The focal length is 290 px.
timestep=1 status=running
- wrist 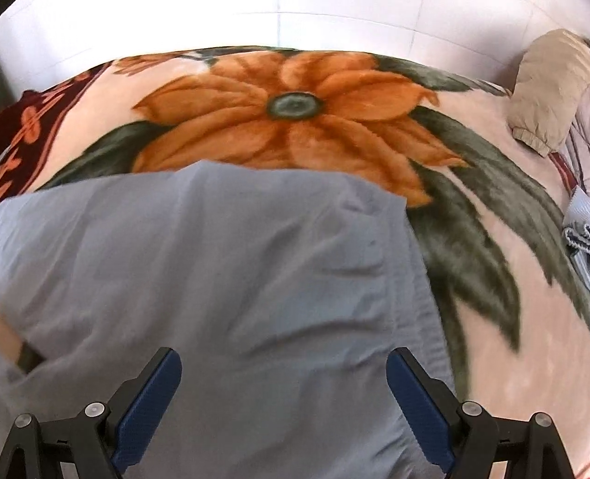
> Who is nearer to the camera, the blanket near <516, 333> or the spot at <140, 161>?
blanket near <516, 333>
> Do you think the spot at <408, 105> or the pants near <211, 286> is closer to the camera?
pants near <211, 286>
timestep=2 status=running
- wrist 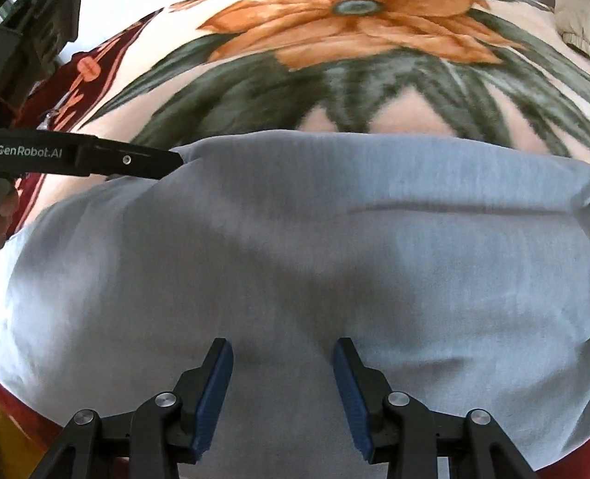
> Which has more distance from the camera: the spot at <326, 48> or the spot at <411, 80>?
spot at <326, 48>
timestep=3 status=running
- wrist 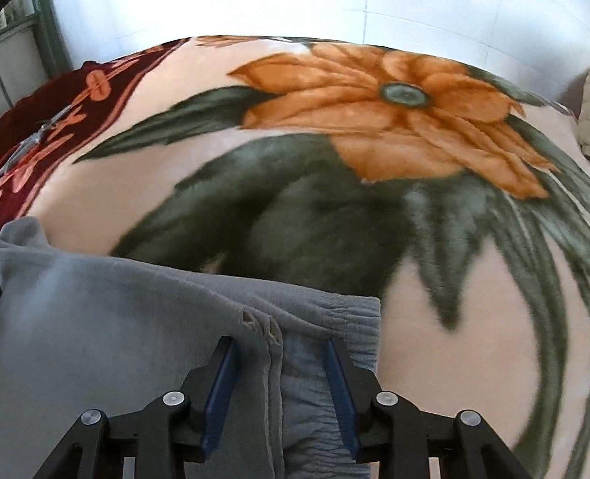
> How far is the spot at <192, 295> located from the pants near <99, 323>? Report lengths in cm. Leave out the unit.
5.7
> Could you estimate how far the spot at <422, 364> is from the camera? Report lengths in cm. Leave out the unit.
11.6
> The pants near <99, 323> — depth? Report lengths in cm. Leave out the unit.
11.5
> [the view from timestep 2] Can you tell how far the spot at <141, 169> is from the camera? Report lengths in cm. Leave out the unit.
14.4
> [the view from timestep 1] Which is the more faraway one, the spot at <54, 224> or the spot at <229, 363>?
spot at <54, 224>
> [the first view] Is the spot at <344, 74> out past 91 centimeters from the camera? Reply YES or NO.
NO
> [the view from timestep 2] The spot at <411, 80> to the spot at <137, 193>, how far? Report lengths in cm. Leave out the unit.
20.8
